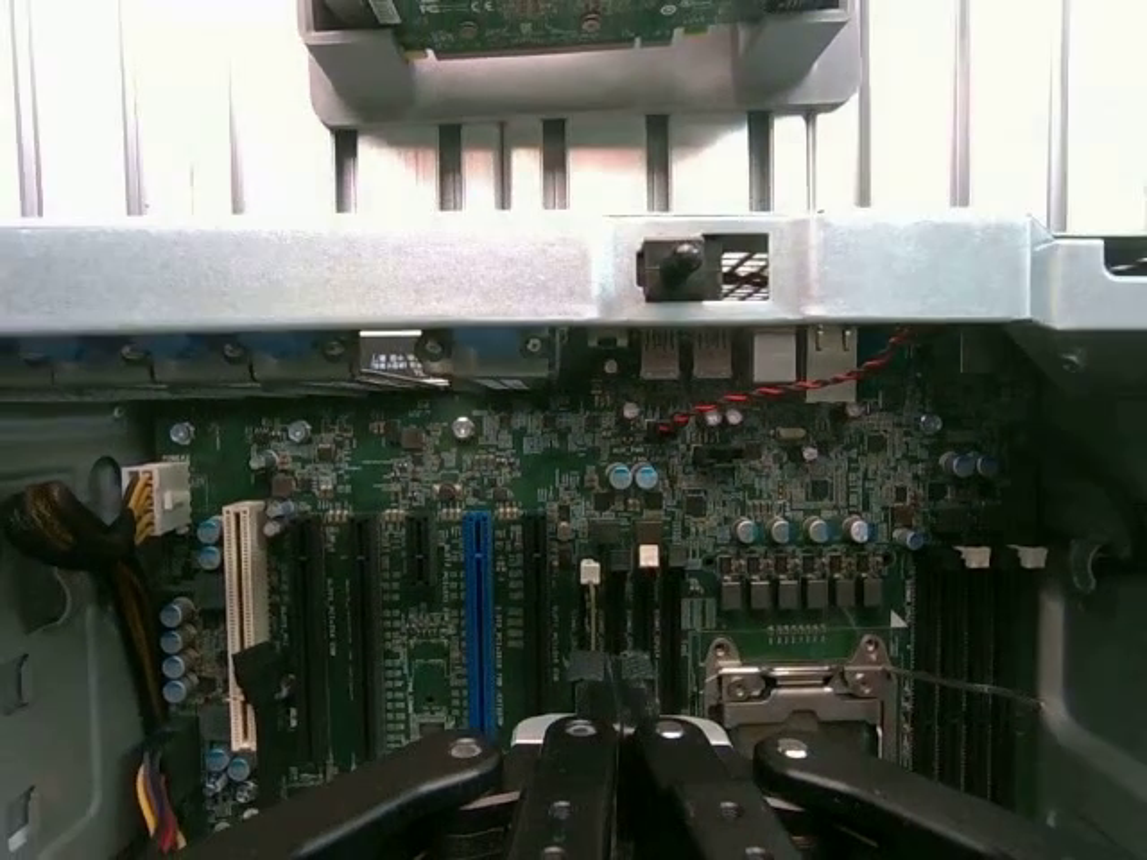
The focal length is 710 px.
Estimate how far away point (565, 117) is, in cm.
26.8
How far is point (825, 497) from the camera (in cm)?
25.8
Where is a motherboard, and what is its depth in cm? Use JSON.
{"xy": [432, 550], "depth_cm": 24.8}
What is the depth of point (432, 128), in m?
0.268
